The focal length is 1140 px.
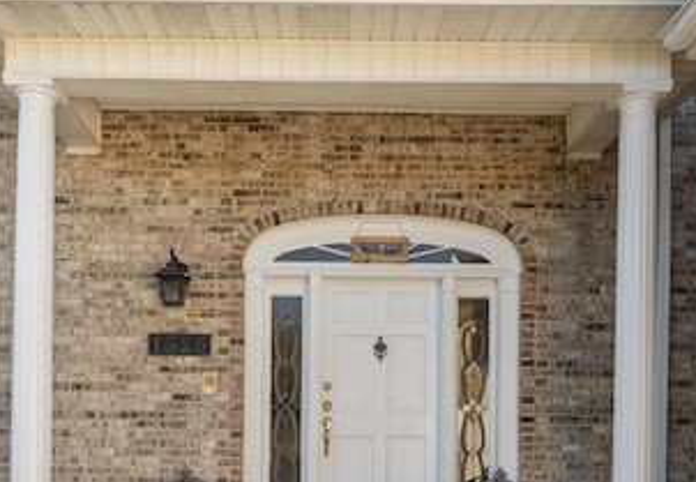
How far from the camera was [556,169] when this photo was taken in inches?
317

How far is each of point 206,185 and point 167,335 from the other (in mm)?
1087

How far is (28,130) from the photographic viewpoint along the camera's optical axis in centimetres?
664

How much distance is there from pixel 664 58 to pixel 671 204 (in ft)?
6.01

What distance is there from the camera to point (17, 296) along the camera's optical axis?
6622mm

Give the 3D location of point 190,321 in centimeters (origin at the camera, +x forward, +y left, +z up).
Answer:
(804, 111, -57)

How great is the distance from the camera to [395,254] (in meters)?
8.08

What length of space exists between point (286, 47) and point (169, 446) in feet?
10.1

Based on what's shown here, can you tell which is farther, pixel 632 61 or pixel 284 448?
pixel 284 448

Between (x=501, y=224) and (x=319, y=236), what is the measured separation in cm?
130

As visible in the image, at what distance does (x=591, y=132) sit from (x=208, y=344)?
9.88 feet

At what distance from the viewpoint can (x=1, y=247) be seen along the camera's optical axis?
8.14 meters

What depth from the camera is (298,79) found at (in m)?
6.52

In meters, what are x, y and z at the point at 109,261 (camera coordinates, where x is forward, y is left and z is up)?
(8.08, 1.68, -0.15)

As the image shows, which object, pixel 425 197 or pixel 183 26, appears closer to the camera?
pixel 183 26

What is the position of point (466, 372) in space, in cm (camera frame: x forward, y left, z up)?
(814, -85, -94)

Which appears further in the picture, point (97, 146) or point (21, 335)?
point (97, 146)

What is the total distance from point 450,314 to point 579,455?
134 cm

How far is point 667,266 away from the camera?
26.2 ft

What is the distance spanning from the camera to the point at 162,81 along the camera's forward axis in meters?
6.66

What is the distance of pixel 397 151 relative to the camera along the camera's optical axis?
26.5ft
